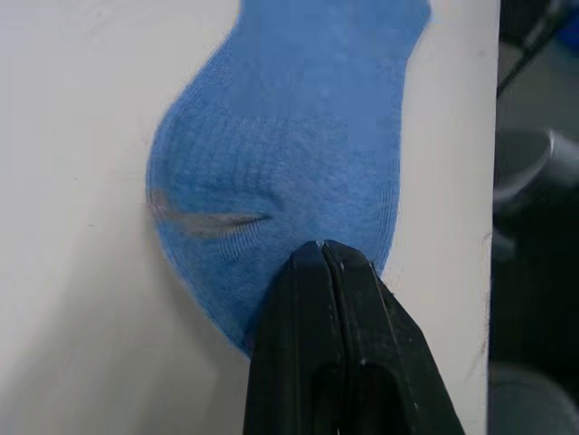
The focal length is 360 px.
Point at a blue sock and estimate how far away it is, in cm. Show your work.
Location: (276, 151)
Endpoints: (153, 146), (398, 186)
Apparent span = sqrt((398 - 153)^2 + (186 - 146)^2) = 248 px
True span: about 8.3 cm
Depth = focal length * true span / apparent span = 360 * 8.3 / 248 = 12.0 cm
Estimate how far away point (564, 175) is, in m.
0.291
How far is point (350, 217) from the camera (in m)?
0.110
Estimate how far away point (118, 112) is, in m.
0.123
